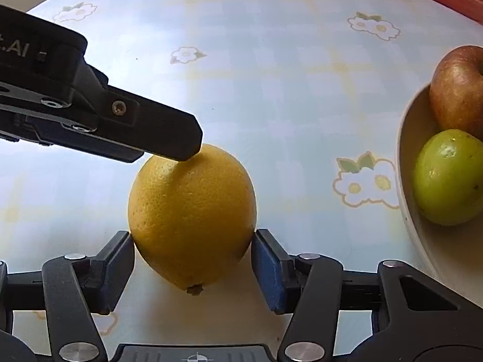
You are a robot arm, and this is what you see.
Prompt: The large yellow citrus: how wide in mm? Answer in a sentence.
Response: The real width of the large yellow citrus is roughly 45 mm.

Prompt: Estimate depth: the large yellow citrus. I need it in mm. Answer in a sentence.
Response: Measured from the camera, the large yellow citrus is 122 mm away.

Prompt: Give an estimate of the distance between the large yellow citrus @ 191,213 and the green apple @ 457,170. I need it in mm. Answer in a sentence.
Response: distance from the large yellow citrus @ 191,213 to the green apple @ 457,170 is roughly 123 mm

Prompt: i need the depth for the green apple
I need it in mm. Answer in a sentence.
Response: The green apple sits 144 mm from the camera.

